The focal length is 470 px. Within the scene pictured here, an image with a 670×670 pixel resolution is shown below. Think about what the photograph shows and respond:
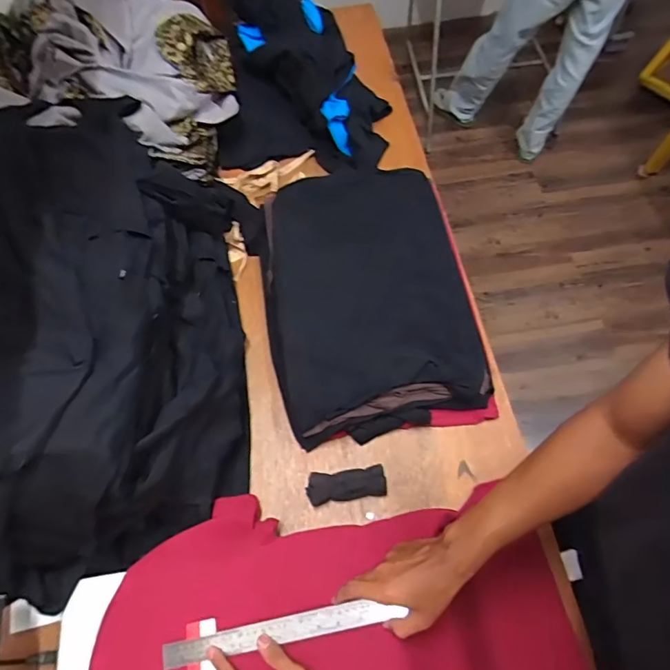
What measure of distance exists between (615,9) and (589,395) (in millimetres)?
1407

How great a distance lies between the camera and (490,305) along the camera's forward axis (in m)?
1.83

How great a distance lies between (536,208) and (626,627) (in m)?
1.90

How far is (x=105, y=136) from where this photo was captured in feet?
2.35

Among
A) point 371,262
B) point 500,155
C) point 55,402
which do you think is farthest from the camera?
point 500,155

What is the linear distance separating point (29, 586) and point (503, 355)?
1.54 m

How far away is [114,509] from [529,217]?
1.95 m

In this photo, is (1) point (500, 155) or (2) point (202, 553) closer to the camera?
(2) point (202, 553)

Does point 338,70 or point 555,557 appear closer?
point 555,557

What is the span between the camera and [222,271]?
898mm

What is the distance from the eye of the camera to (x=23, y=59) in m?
0.94

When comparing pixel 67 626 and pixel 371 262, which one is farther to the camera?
pixel 371 262

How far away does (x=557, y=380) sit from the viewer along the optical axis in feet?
5.50

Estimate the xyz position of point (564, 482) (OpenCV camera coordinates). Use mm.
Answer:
(238, 153, 482)

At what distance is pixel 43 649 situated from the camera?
0.69 meters

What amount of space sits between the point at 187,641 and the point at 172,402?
0.31 meters

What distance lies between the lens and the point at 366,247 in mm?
945

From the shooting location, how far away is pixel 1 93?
2.817 ft

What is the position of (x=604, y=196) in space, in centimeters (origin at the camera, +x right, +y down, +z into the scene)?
(119.7, -61.4, 206.8)

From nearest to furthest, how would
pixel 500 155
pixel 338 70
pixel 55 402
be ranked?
1. pixel 55 402
2. pixel 338 70
3. pixel 500 155

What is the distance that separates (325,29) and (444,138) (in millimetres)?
1136

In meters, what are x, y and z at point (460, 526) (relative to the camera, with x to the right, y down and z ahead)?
(0.148, 0.225, 0.547)

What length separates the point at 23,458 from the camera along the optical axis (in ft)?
1.65
